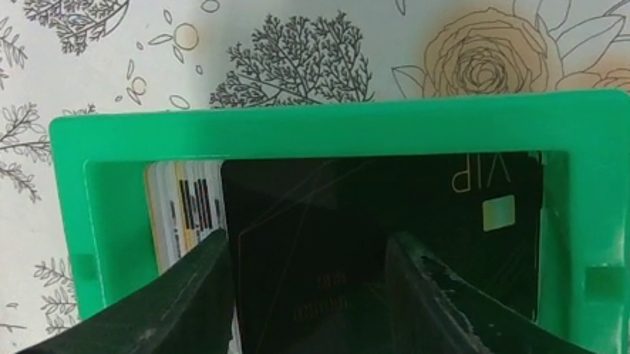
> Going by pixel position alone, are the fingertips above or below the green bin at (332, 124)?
below
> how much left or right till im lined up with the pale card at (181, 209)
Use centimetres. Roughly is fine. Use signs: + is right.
-3
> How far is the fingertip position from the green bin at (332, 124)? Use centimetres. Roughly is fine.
4
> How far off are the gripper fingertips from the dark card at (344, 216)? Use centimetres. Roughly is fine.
1
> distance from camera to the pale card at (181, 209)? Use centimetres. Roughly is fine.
15
